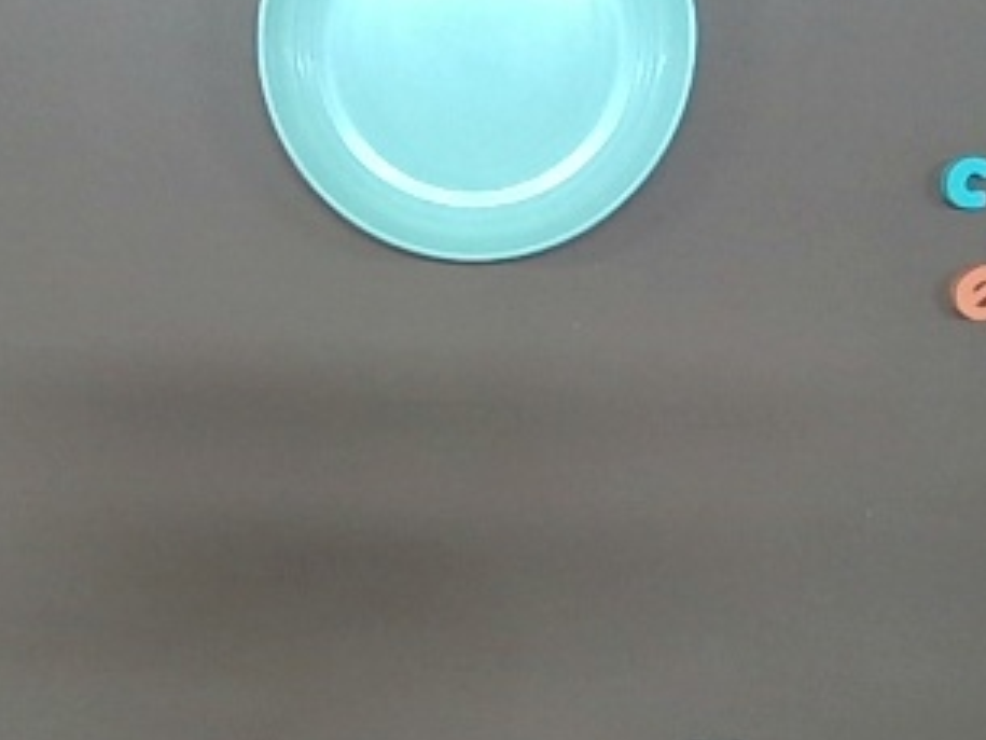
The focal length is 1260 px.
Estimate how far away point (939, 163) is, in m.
0.60
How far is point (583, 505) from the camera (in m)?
0.63
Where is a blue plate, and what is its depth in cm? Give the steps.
Position in the image: (476, 11)
Edges: (260, 38), (693, 38)
Span in pixels = 693 − 260 = 433 px
Physical span ≈ 19.5 cm
Depth = focal length × physical span ÷ span in pixels = 1260 × 19.5 ÷ 433 = 56.7 cm
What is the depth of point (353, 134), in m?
0.58
